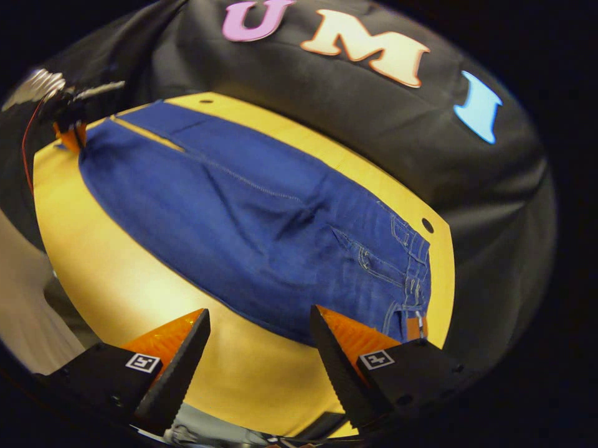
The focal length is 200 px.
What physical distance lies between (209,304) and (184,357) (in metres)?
0.135

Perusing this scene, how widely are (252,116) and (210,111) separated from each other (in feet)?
0.467

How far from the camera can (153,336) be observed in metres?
0.077

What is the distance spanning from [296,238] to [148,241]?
0.209m

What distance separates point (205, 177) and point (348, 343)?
330mm

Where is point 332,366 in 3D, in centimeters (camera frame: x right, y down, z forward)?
(2.4, 8.8, 8.3)

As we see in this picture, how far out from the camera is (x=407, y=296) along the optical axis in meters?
0.302

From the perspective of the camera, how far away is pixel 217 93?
63.8 cm

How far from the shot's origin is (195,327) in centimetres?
10.0

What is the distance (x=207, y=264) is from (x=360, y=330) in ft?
0.616

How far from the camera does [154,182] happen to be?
0.853 feet

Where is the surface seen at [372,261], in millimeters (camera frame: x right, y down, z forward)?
(128, 70, 324)

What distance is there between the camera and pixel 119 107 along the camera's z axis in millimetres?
526

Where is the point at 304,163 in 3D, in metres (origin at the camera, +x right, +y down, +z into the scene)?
(0.016, -0.155, 0.440)

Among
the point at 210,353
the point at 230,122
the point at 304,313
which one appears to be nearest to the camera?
the point at 210,353

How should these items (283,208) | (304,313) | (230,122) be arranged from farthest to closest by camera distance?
(230,122), (283,208), (304,313)

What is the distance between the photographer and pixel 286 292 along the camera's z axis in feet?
0.760

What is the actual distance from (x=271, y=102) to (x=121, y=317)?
810 mm

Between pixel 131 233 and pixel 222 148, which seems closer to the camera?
pixel 131 233

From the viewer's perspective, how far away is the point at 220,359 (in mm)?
155

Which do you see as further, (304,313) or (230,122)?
(230,122)

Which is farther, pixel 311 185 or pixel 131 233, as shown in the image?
pixel 311 185

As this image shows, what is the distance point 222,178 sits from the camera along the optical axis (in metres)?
0.317
